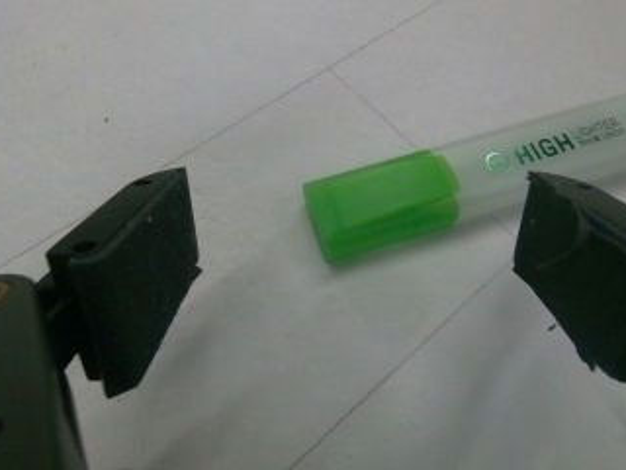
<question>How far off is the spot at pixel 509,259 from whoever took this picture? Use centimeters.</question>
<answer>12.5 centimeters, roughly.</answer>
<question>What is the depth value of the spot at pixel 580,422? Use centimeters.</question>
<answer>Estimated at 10.6 centimeters.</answer>
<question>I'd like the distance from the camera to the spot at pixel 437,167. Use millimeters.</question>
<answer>I'd say 122 millimeters.</answer>
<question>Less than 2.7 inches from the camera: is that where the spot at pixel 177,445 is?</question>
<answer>no</answer>
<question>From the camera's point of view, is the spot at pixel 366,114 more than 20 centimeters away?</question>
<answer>no</answer>
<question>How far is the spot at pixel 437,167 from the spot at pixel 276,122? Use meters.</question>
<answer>0.058 meters</answer>
